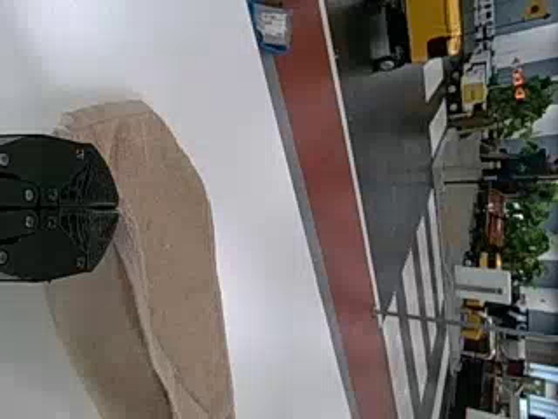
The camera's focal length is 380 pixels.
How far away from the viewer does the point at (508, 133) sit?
8.37 m
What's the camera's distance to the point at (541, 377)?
9.67 m
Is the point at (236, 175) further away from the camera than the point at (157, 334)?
yes
